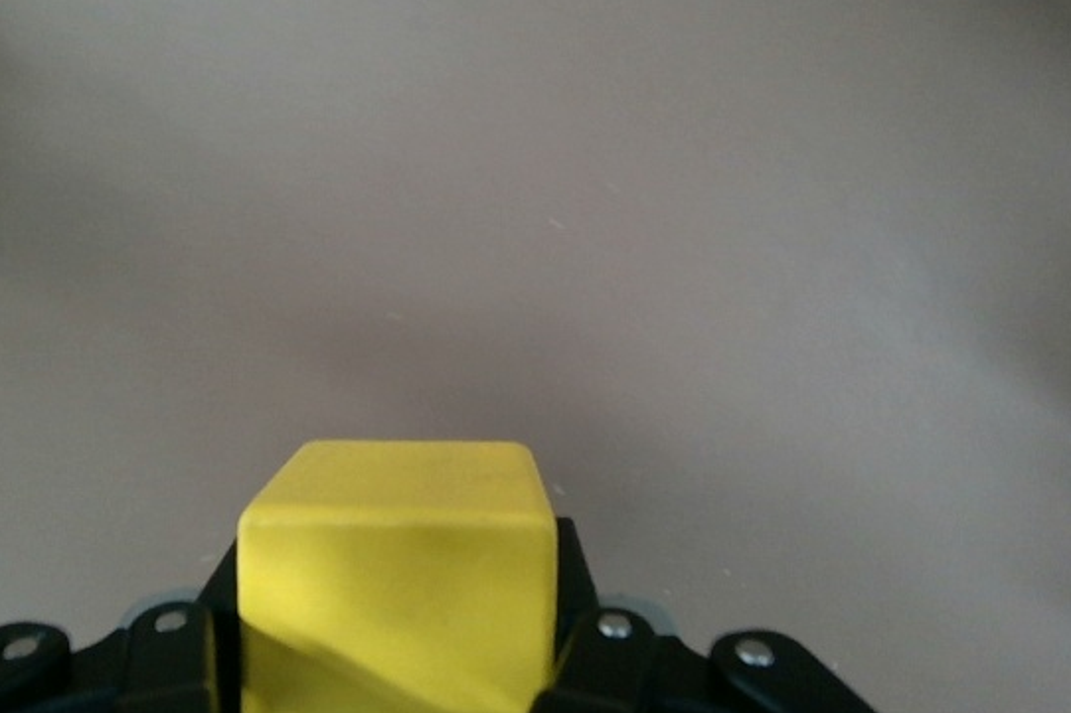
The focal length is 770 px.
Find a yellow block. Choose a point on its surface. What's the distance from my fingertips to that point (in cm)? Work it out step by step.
Where the fingertips would meet: at (417, 557), depth ≈ 16.4 cm
Yellow block: at (398, 557), depth ≈ 12.0 cm
Ahead = object depth − fingertip depth = 12.0 − 16.4 = -4.4 cm
Right of the fingertips ≈ 0.0 cm
Down from the fingertips ≈ -1.6 cm
Straight-line distance = √(ahead² + right² + down²) = √((-4.4)² + 0.0² + (-1.6)²) = 4.7 cm
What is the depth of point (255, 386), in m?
0.404
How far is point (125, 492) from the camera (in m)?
0.411
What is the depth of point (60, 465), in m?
0.408
